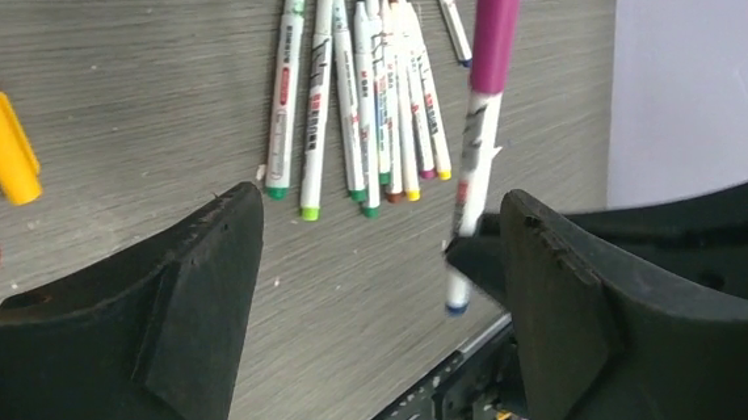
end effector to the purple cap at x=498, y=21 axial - 3.9 centimetres.
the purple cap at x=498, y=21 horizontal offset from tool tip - 3.2 centimetres right.
